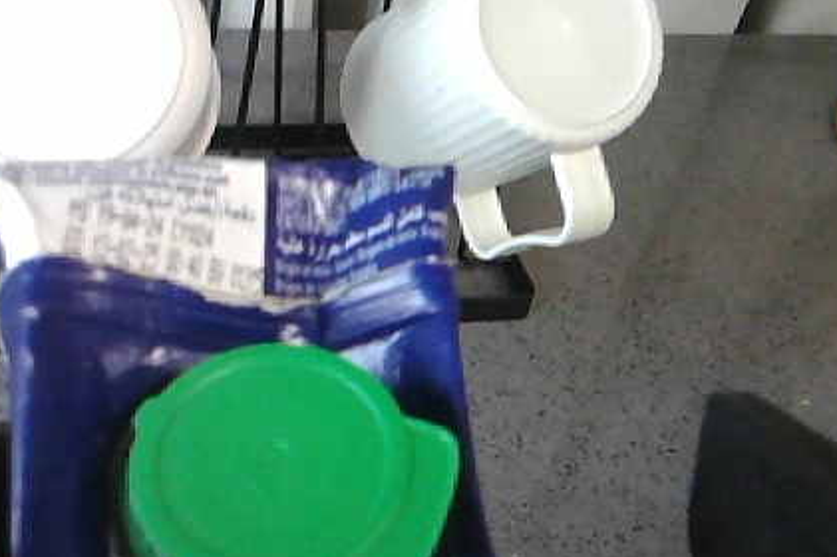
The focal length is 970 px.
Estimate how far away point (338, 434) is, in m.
0.108
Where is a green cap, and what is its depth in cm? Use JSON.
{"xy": [285, 486], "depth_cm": 10.4}
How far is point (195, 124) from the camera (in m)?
0.292
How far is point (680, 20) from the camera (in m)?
0.642
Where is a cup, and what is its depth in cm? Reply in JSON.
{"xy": [517, 62], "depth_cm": 29.7}
